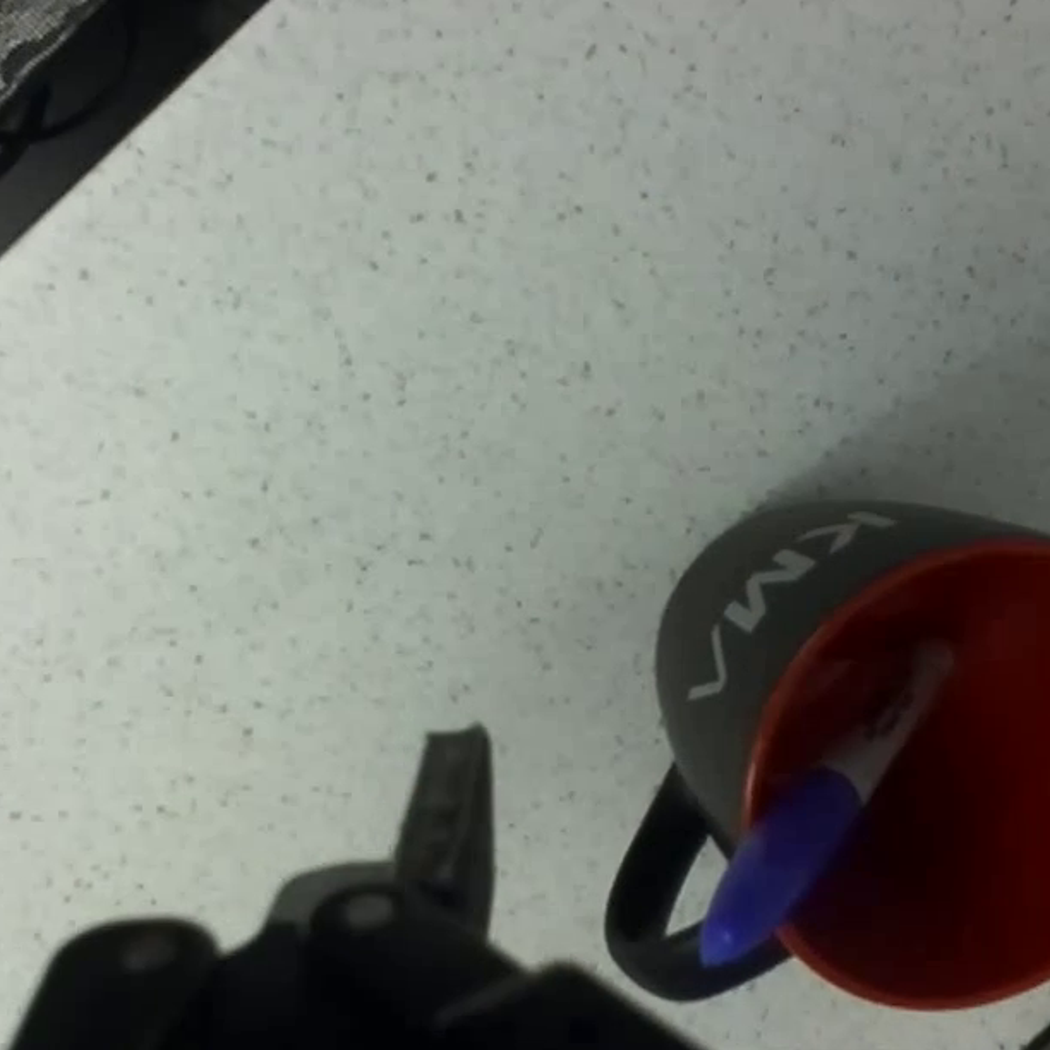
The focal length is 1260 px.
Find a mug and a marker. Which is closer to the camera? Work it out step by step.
Mug: at (985, 877), depth ≈ 26.1 cm
Marker: at (795, 843), depth ≈ 20.9 cm
Comparison: 20.9 < 26.1
Closer: marker
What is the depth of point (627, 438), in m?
0.282
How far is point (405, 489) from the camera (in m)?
0.275
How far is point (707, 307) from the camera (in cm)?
27.9
